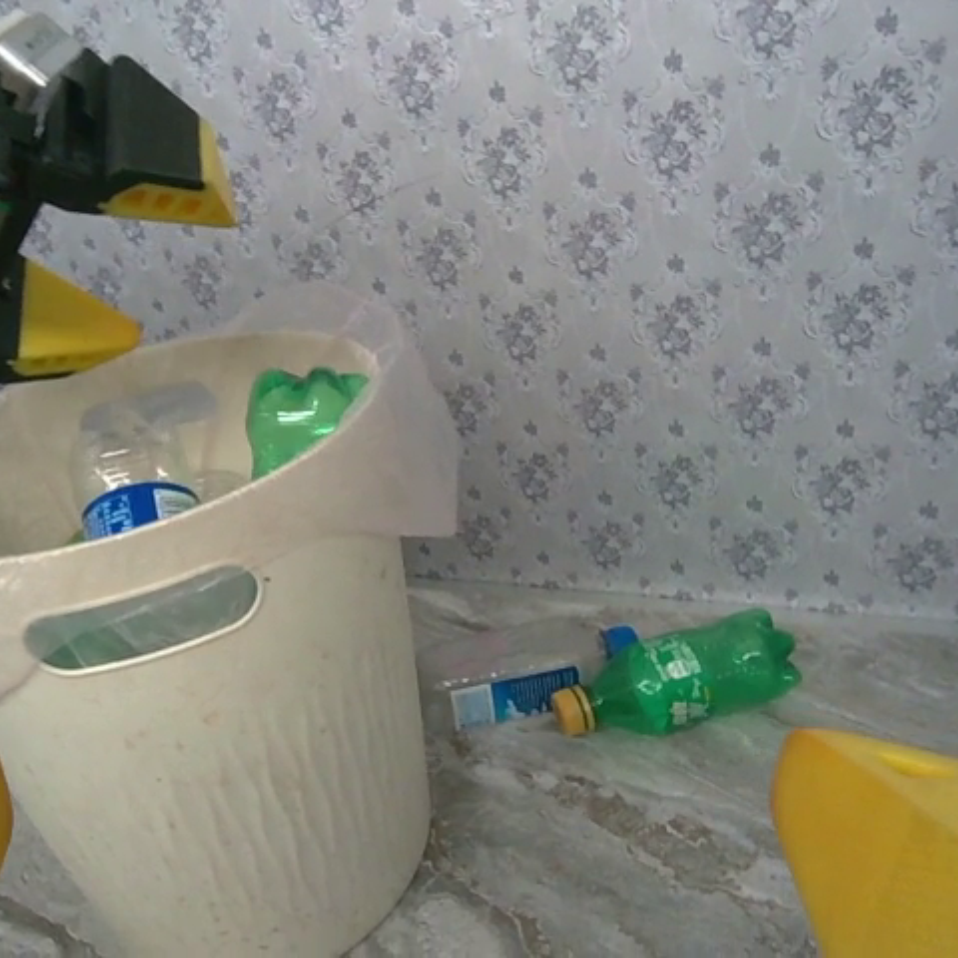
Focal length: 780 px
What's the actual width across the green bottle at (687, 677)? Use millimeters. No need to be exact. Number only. 58
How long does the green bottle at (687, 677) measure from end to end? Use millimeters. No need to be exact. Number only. 162
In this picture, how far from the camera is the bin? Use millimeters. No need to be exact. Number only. 341
